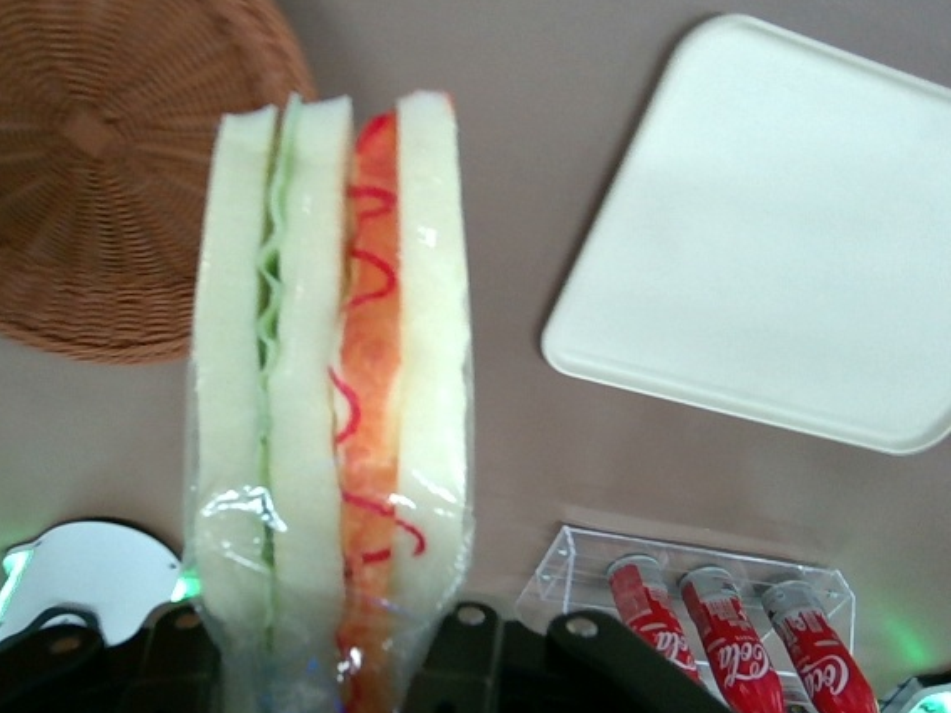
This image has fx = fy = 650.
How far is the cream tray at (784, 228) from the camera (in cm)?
48.4
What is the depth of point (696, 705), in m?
0.092
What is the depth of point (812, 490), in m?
0.607
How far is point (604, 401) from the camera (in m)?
0.543
